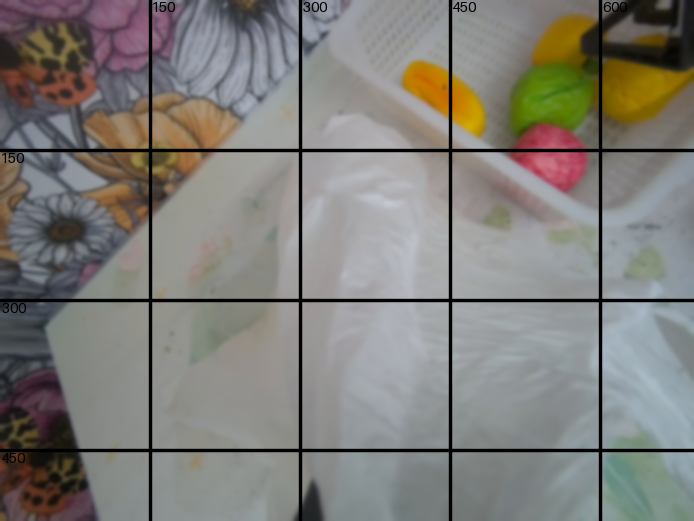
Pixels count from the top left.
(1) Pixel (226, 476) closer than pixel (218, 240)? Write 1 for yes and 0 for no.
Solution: 1
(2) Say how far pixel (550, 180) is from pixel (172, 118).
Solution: 50.3 centimeters
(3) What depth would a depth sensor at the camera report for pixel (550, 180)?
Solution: 26.3 centimeters
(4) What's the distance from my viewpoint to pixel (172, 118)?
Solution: 44.2 centimeters
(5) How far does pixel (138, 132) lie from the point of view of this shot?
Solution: 42.7 centimeters
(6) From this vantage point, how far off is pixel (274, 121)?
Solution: 46.6 centimeters
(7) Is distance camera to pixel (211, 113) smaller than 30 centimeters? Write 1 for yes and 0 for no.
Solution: 0
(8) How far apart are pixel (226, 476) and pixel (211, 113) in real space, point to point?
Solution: 48.1 centimeters
